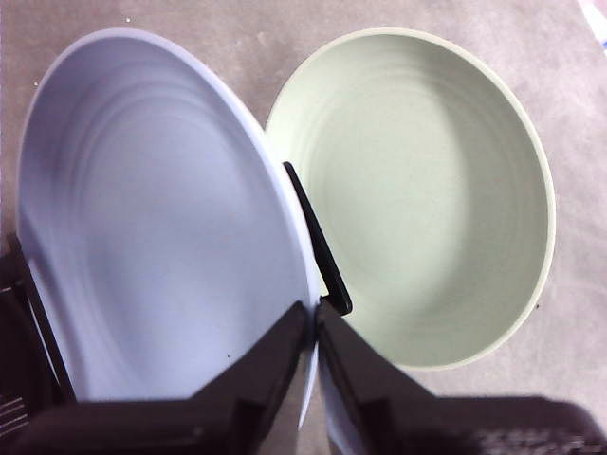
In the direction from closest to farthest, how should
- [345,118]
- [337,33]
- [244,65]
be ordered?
[345,118], [244,65], [337,33]

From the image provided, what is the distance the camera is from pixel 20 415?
0.243 metres

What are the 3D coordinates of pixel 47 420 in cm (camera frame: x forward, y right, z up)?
(5.5, -3.3, -2.5)

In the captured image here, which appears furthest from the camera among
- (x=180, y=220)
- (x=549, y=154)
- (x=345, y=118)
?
(x=549, y=154)

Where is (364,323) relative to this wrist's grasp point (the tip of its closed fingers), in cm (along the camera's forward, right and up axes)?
(16.1, 3.7, -3.9)

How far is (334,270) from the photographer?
0.274 m

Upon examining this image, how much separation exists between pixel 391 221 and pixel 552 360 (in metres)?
0.280

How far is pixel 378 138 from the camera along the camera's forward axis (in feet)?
0.864

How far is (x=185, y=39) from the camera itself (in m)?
0.359

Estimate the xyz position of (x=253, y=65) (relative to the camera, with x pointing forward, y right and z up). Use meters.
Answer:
(0.378, -0.050, 0.142)

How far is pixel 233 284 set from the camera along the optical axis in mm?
160

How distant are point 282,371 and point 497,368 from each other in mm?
370

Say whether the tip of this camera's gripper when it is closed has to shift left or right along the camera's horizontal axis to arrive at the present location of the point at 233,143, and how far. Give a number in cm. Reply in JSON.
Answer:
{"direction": "left", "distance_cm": 2.6}

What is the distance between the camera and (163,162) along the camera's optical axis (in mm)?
165

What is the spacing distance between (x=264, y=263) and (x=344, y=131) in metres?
0.154

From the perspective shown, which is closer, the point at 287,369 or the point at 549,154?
the point at 287,369

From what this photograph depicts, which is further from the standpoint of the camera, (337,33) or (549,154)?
(549,154)

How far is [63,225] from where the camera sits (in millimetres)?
217

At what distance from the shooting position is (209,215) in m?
0.160

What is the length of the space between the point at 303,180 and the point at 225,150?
0.160m

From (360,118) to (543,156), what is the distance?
11.1cm

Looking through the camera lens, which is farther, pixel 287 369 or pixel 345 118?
pixel 345 118

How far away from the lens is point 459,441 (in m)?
0.052

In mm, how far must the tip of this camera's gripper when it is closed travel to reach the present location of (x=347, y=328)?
25

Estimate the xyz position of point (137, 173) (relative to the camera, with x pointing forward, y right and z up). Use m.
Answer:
(0.175, -0.070, 0.022)

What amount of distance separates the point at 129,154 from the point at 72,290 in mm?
96

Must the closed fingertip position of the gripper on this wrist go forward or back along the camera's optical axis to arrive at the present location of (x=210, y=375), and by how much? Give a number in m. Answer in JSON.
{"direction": "forward", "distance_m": 0.041}
